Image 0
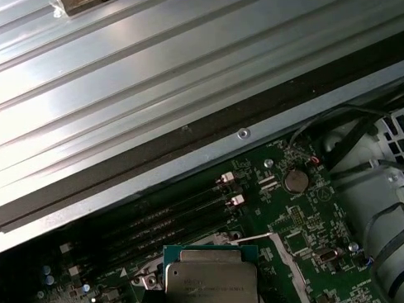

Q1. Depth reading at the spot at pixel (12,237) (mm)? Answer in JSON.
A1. {"answer_mm": 136}

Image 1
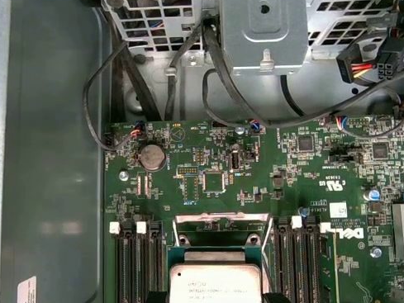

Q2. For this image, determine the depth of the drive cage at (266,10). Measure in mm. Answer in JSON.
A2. {"answer_mm": 194}

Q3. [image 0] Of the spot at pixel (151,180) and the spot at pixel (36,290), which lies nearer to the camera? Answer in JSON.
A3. {"answer": "spot at pixel (151,180)"}

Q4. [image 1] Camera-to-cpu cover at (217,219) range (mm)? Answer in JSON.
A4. {"answer_mm": 257}

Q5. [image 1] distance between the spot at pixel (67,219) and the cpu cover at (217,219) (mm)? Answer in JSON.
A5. {"answer_mm": 114}

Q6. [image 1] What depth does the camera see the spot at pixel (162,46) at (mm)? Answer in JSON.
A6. {"answer_mm": 274}

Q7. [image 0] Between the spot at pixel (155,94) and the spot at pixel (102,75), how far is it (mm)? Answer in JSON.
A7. {"answer_mm": 54}

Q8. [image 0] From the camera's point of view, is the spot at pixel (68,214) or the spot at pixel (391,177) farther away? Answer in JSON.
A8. {"answer": "spot at pixel (391,177)"}

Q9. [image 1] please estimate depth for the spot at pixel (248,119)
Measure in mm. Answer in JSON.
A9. {"answer_mm": 270}

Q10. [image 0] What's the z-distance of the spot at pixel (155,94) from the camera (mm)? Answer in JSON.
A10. {"answer_mm": 304}

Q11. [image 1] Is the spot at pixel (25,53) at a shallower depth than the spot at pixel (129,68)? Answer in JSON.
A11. {"answer": true}

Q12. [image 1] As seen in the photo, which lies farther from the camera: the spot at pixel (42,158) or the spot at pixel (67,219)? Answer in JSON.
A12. {"answer": "spot at pixel (67,219)"}

